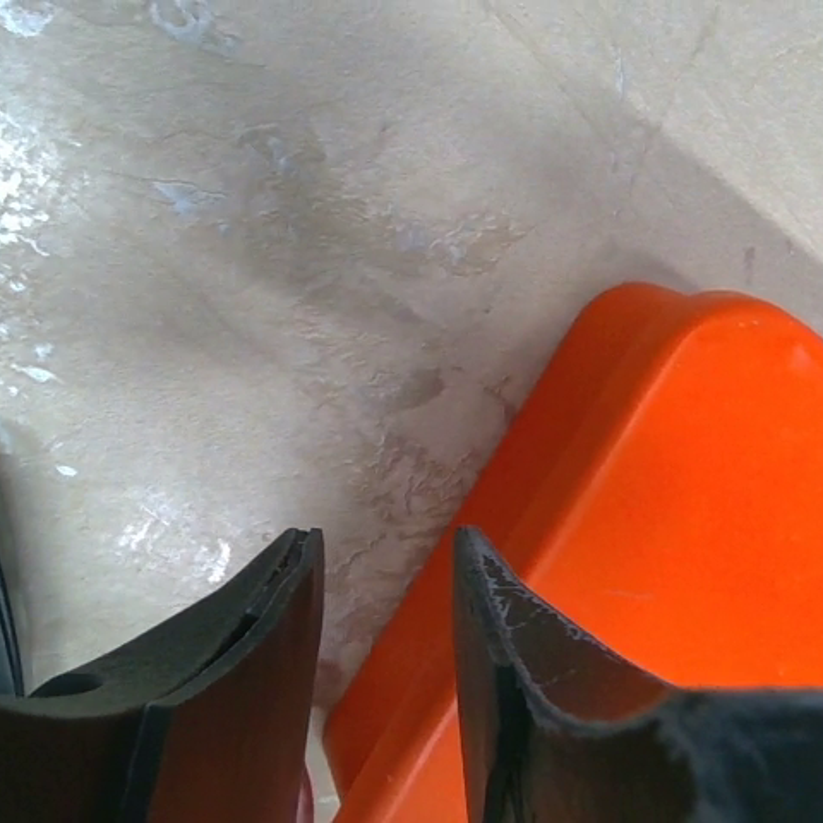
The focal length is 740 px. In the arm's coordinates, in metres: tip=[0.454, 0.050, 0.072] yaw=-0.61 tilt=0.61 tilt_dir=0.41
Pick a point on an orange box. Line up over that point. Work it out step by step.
Orange box: pixel (724, 498)
Spot straight below the gripper: (322, 450)
Error right in the image ~ 0.076 m
Error up in the image ~ 0.003 m
Image right, in the arm's axes = (cos(yaw), sin(yaw)) = (cos(-0.61), sin(-0.61)) = (0.820, -0.573)
Image up, in the arm's axes = (-sin(yaw), cos(yaw)) = (0.573, 0.820)
Move = error right * image right + error up * image up = 0.076 * (0.820, -0.573) + 0.003 * (0.573, 0.820) = (0.064, -0.041) m
Goal = tip + move = (0.454, 0.050) + (0.064, -0.041) = (0.518, 0.009) m
Distance to move = sqrt(0.064**2 + (-0.041)**2) = 0.076 m
Lined up before moving (within 0.02 m)? 0.076 >= 0.02, so no
